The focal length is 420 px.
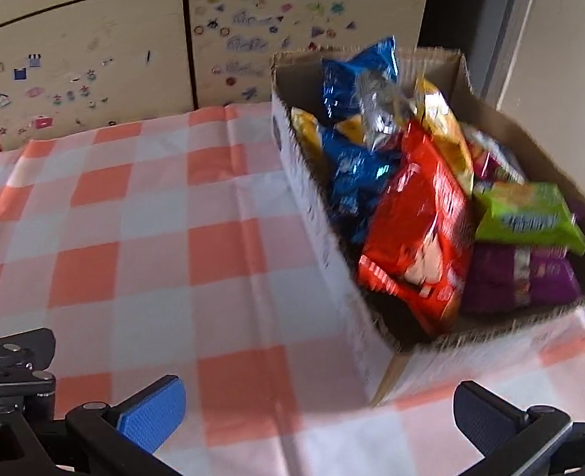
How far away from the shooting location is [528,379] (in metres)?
0.230

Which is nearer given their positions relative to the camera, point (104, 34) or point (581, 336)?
point (581, 336)

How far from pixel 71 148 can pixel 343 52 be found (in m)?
0.303

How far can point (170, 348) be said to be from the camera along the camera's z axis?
0.803 ft

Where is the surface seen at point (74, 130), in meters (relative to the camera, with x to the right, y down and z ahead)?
(-0.265, -0.136, 0.451)

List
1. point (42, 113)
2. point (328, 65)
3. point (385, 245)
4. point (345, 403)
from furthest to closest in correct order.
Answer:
point (42, 113), point (328, 65), point (345, 403), point (385, 245)

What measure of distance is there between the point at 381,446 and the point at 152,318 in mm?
162

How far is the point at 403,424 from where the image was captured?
0.213 metres

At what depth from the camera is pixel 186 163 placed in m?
0.378

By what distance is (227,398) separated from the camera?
8.79 inches

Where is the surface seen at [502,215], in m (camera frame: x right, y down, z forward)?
(0.119, -0.015, 0.219)

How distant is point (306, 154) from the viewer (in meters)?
0.276

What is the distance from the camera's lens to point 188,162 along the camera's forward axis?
0.380 m

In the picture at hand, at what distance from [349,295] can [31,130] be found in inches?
17.55

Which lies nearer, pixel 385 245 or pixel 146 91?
pixel 385 245

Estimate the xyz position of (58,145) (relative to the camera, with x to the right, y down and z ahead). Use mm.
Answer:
(-271, -113, 426)

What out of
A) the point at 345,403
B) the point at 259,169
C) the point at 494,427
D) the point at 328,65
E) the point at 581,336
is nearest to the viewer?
the point at 494,427

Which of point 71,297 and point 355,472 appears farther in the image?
point 71,297

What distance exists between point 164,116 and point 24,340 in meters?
0.378

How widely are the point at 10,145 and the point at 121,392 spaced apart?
0.397 meters

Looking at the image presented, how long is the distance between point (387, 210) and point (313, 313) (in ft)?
0.287

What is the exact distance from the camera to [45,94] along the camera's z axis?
406mm

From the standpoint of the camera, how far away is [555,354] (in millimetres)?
242
